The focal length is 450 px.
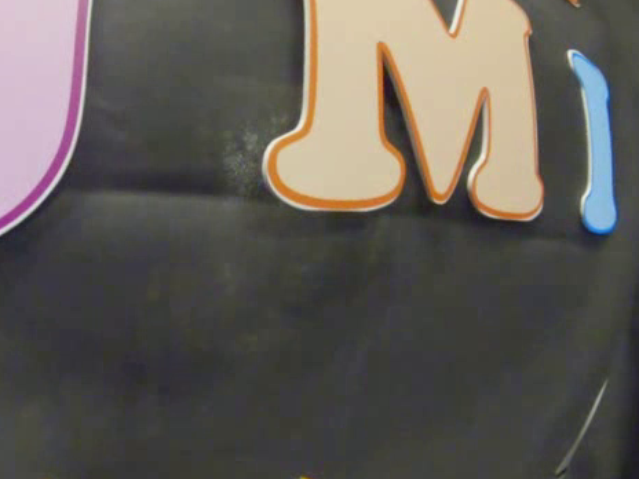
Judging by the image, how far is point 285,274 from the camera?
0.280m

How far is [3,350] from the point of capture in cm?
20.1

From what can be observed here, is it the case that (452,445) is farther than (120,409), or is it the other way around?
(452,445)

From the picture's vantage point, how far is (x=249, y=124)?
25.9 cm

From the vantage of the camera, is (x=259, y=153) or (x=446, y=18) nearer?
(x=259, y=153)

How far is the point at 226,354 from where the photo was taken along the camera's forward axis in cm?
26.7

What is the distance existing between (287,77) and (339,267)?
14.2 centimetres

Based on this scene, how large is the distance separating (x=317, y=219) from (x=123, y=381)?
167 millimetres

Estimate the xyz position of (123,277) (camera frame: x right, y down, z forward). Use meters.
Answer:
(-0.108, 0.023, 0.232)

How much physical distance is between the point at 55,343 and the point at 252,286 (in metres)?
0.124

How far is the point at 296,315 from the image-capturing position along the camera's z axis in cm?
28.7

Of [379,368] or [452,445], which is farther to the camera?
[452,445]

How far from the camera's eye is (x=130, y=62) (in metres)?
0.223

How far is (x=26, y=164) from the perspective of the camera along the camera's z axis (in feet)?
0.657

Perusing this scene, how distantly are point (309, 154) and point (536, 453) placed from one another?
530 millimetres

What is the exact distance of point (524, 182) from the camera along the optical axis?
0.383m

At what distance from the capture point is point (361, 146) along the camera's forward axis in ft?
0.951

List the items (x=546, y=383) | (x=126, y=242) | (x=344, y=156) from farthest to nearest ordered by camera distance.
(x=546, y=383)
(x=344, y=156)
(x=126, y=242)

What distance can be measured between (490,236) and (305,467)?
26.3 centimetres

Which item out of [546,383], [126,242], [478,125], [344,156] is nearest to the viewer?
[126,242]

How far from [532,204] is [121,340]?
371 millimetres

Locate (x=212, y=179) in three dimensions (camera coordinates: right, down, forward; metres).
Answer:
(-0.059, -0.040, 0.251)

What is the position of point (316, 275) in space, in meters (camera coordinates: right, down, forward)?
(-0.002, 0.026, 0.290)
